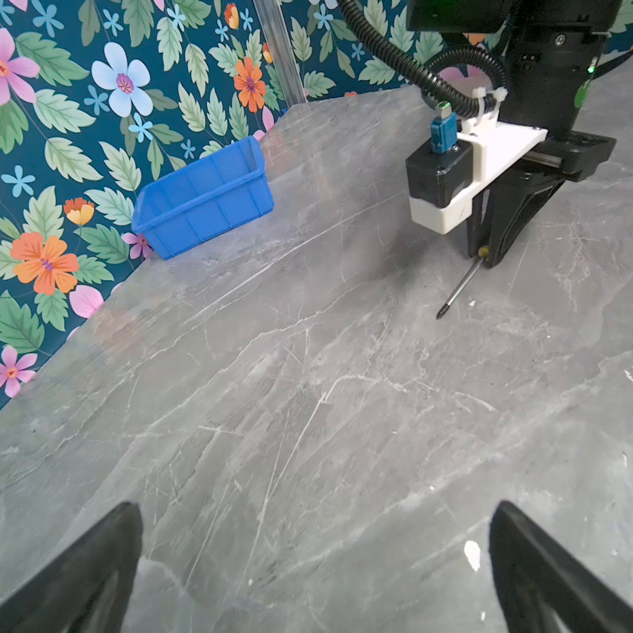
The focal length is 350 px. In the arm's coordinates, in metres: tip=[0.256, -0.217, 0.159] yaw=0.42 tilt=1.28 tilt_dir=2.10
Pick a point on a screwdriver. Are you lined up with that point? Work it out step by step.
Screwdriver: pixel (461, 286)
Spot straight below the gripper: (410, 613)
Offset right in the image ~ 0.088 m
Offset up in the image ~ 0.217 m
Image right, in the arm's axes = (cos(yaw), sin(yaw)) = (cos(0.42), sin(0.42)) = (0.913, 0.408)
Image up, in the arm's axes = (-sin(yaw), cos(yaw)) = (-0.408, 0.913)
Move = offset right * image right + offset up * image up = 0.088 * (0.913, 0.408) + 0.217 * (-0.408, 0.913) = (-0.008, 0.234) m
New position = tip + move = (0.256, -0.217) + (-0.008, 0.234) = (0.248, 0.017) m
Length of the move = sqrt((-0.008)**2 + 0.234**2) = 0.234 m
Lined up (within 0.02 m)? 0.234 >= 0.02, so no
